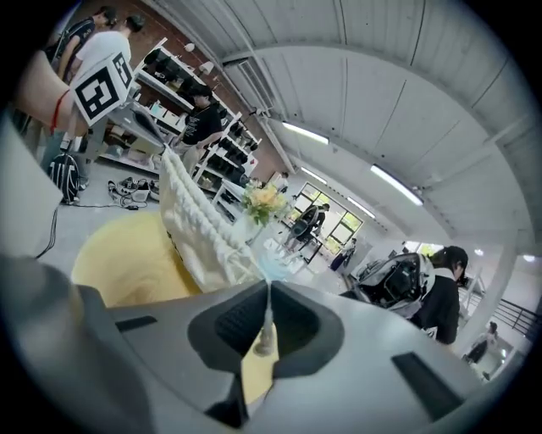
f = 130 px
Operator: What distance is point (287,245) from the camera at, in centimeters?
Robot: 357.4 centimeters.
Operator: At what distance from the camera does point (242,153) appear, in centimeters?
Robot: 310.9 centimeters.
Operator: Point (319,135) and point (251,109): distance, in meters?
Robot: 2.034 meters.
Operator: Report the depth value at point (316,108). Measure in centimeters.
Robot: 205.2 centimeters.
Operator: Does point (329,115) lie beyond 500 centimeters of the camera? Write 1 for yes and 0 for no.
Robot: 0
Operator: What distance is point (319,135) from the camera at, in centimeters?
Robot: 232.9 centimeters.
